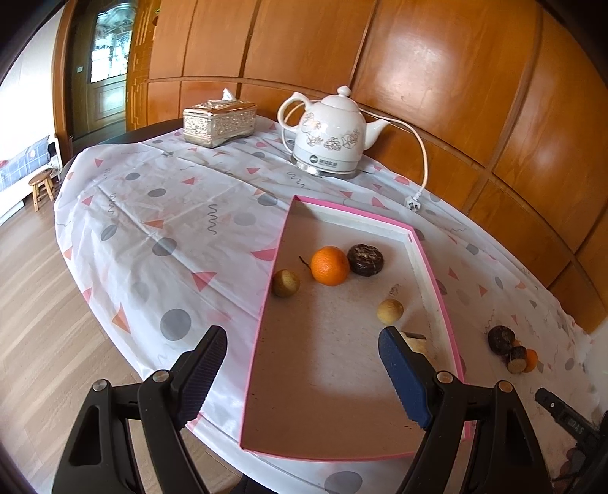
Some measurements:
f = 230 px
**What's the z-distance of the spot at pixel (256, 129) from the camera? Spell it out.**
fifty-nine centimetres

**Determine the distance from the spot at pixel (115, 212) to the spot at pixel (242, 276). Spell it out.**
twenty-three centimetres

**From where this photo was taken, how far away is the spot at pixel (399, 138)? Spell it out.**
forty-six centimetres

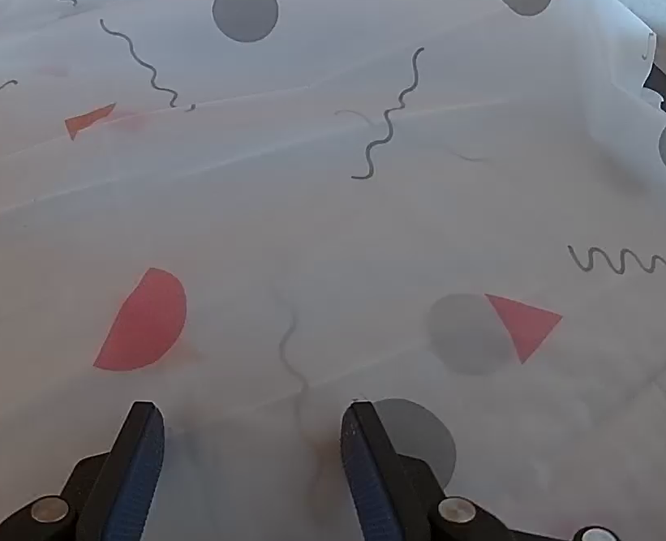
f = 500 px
**What's the z-distance of the spot at pixel (7, 264) from the camera? Spell it out.**
fourteen centimetres

**Determine the distance from the spot at pixel (396, 96) to the spot at pixel (38, 100). Spell it out.**
seventeen centimetres

**From where this photo was taken, how far away is the spot at pixel (402, 458)? Spell it out.**
ten centimetres

